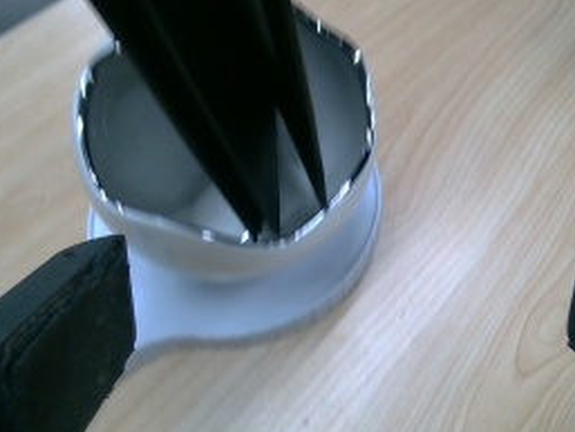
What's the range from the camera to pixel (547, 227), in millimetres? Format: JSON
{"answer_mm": 258}

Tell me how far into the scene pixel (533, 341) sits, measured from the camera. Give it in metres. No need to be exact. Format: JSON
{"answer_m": 0.23}

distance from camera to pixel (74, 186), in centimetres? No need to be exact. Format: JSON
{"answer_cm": 31}

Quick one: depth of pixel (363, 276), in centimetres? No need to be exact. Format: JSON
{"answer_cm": 25}

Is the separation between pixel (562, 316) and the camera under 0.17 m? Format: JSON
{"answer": false}

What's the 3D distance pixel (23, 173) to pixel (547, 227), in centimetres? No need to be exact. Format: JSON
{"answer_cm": 32}

